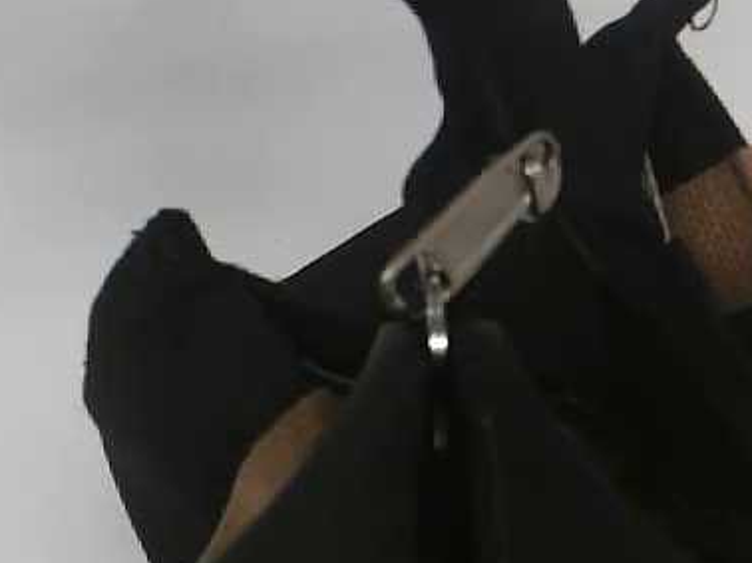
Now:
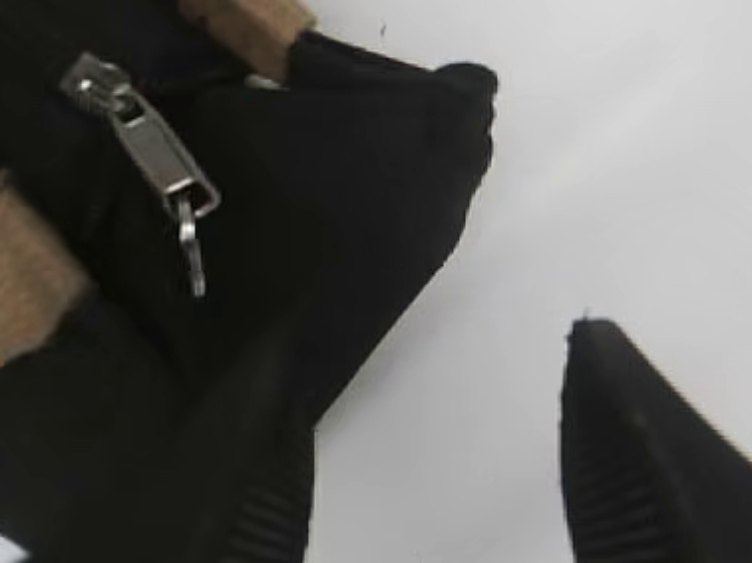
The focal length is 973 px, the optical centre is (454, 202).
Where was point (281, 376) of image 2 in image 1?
on the gripper
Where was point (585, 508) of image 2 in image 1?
on the gripper
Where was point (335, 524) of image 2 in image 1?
out of view
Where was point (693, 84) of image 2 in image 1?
out of view
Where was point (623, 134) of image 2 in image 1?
out of view
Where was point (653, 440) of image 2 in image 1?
on the gripper
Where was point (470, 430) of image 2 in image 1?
out of view
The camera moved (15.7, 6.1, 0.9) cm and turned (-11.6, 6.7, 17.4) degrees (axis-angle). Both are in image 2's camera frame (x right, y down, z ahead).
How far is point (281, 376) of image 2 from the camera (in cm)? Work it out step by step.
Same point in image 1: it moves with the camera, so can't triangulate
Depth ≈ 10.2 cm
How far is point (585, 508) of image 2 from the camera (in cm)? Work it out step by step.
Same point in image 1: it moves with the camera, so can't triangulate
Depth ≈ 10.9 cm
